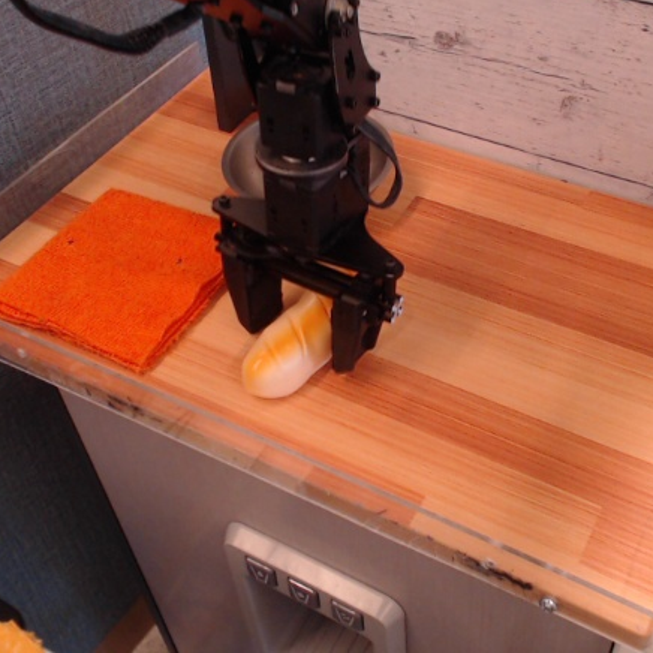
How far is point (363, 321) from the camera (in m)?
0.415
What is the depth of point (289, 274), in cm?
43.3
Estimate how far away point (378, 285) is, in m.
0.415
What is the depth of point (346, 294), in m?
0.410
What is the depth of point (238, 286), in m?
0.443
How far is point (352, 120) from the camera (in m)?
0.378
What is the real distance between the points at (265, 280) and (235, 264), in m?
0.025
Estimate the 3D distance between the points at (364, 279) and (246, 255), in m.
0.062
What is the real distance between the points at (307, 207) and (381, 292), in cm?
5.2
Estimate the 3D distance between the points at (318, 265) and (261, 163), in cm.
6.6
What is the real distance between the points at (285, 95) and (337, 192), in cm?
5.5
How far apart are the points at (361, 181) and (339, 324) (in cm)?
6.6
